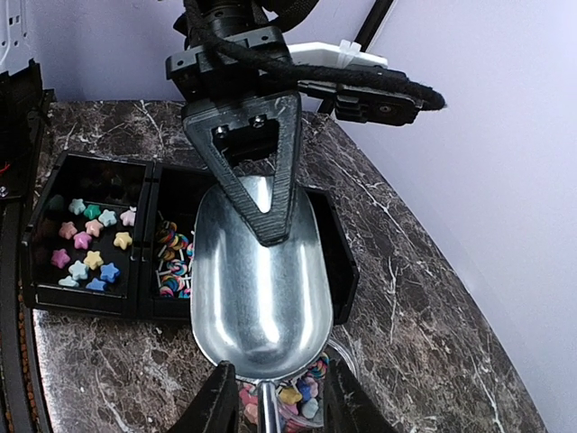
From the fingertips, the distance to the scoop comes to 5.2 centimeters.
